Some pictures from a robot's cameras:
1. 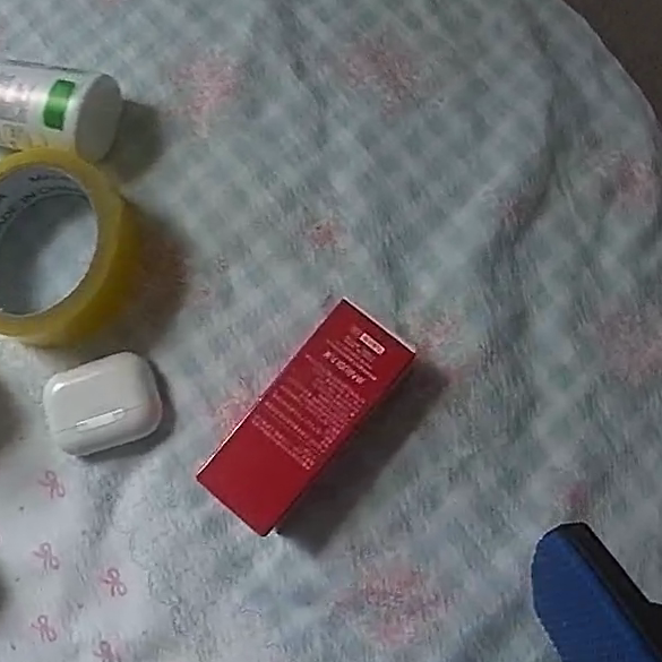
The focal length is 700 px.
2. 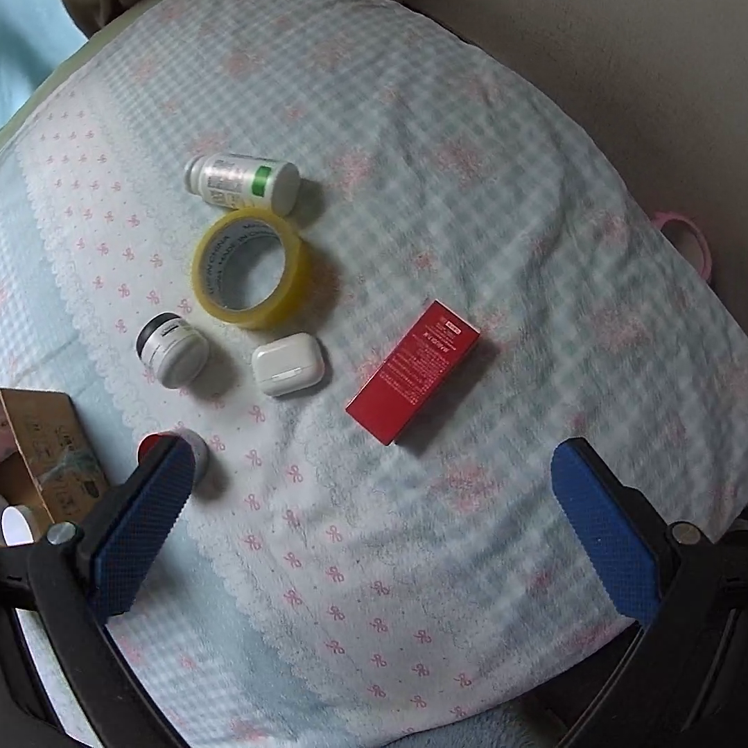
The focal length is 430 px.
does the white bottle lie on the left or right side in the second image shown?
left
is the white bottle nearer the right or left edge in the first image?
left
